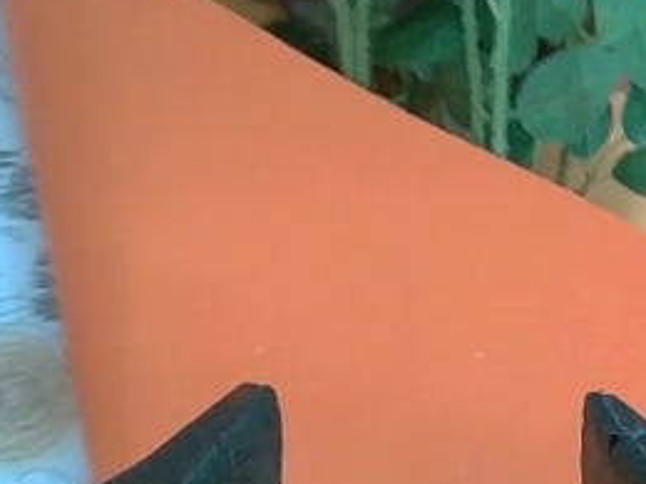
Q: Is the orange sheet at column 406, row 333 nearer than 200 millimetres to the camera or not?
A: No
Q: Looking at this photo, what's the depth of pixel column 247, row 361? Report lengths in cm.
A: The depth is 27.8 centimetres.
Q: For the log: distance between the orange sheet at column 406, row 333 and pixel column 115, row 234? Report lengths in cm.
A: ~9.1 centimetres
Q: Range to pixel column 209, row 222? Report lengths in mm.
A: 274 millimetres.
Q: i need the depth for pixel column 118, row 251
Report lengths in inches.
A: 10.6 inches, roughly.
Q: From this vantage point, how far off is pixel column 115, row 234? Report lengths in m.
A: 0.269 metres from the camera.
